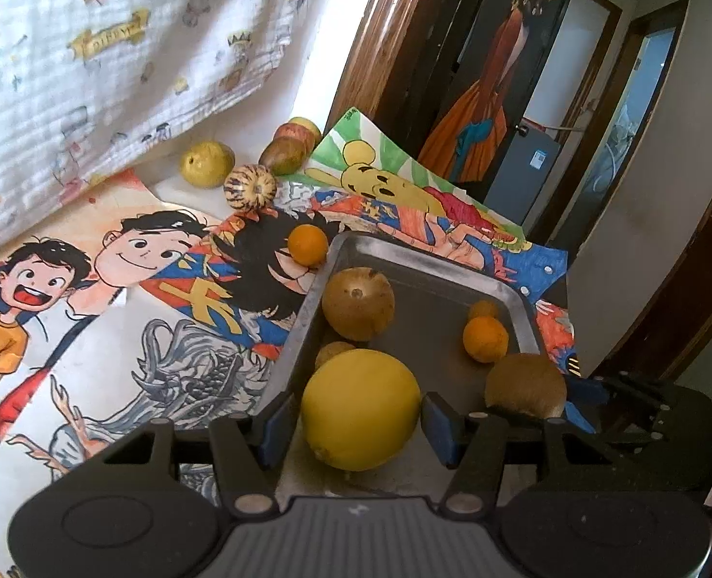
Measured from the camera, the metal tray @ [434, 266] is 35.9 cm away.
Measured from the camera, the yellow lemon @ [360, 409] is 12.0 cm away.
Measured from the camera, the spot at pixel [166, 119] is 28.6 cm away.
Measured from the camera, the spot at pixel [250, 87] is 38.9 cm away.
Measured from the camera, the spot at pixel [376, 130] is 57.9 cm away.
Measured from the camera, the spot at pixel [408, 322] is 28.2 cm away.
